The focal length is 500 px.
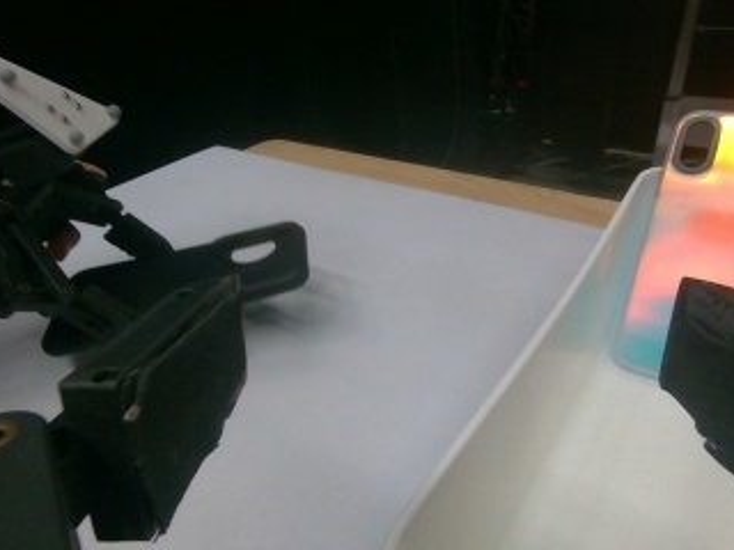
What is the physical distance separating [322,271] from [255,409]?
14.0 centimetres

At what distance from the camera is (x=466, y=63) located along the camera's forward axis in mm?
1462

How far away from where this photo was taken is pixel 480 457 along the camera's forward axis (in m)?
0.15

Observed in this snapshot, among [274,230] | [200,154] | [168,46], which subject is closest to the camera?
[274,230]

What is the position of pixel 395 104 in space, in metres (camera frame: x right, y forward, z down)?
(0.091, 1.541, -0.531)

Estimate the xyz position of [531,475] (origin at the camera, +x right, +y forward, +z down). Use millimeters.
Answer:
(73, 214, 89)

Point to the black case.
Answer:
(228, 264)

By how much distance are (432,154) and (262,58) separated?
23.20 inches

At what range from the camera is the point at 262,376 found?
31.0 centimetres

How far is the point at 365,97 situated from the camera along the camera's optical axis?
1556 mm

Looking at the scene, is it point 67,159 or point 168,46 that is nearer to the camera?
point 67,159

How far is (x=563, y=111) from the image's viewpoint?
73.54 inches

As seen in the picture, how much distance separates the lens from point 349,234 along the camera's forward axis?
0.45m

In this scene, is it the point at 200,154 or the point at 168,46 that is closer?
the point at 200,154

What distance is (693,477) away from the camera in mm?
214

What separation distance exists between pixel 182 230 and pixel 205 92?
100.8cm

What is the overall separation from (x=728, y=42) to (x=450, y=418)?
1.67 meters

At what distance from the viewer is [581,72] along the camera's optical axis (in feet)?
5.51
